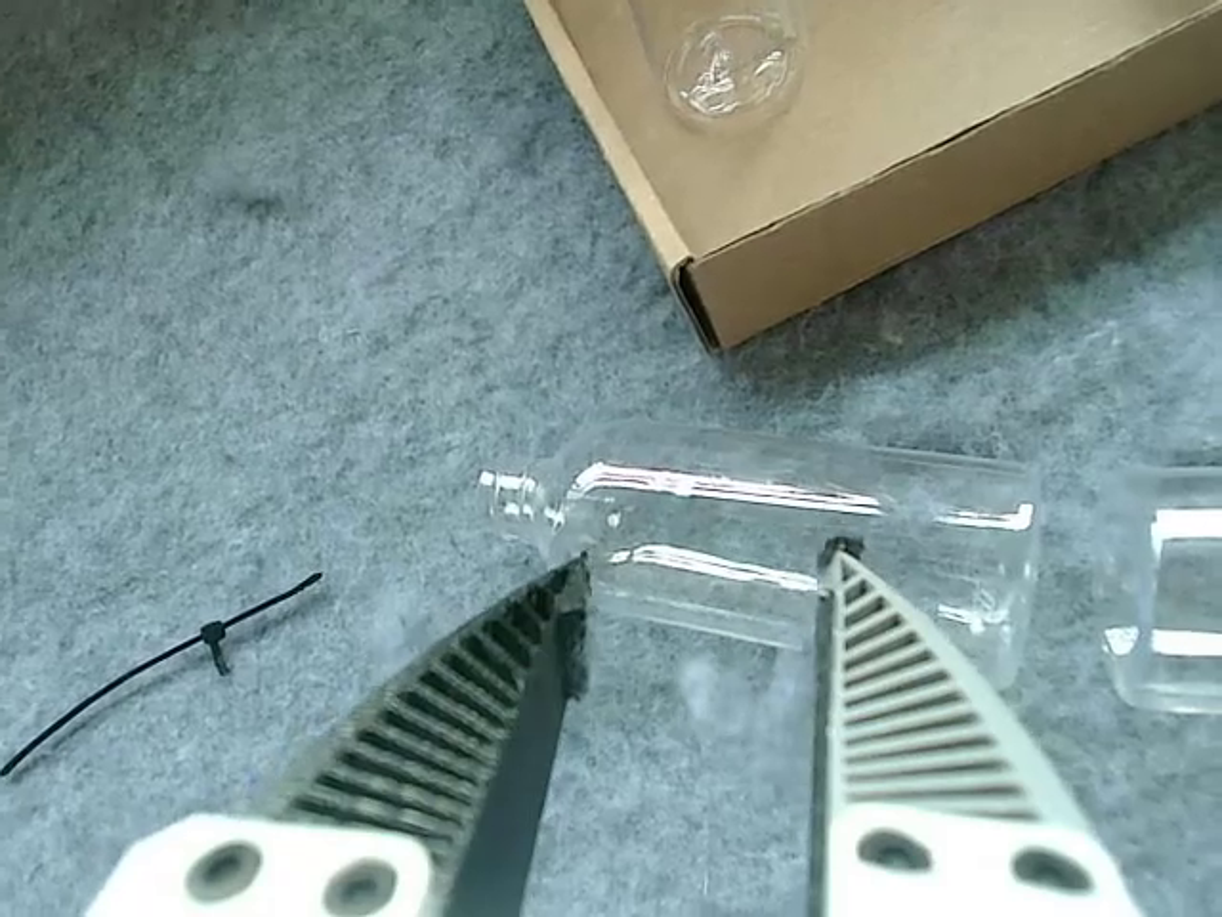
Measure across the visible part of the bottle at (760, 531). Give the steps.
Real size ~ 12.7 cm
Edges: (481, 482), (1034, 579)
Size in pixels = sqrt((1034 - 481)**2 + (579 - 482)**2) = 561 px
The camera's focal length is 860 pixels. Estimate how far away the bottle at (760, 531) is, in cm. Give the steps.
Depth = focal length * real size / size in pixels = 860 * 12.7 / 561 = 19.5 cm
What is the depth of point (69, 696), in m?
0.240
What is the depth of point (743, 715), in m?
0.184
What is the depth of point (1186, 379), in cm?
17.7
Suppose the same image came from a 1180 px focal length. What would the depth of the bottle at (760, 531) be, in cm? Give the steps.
Depth = focal length * real size / size in pixels = 1180 * 12.7 / 561 = 26.7 cm
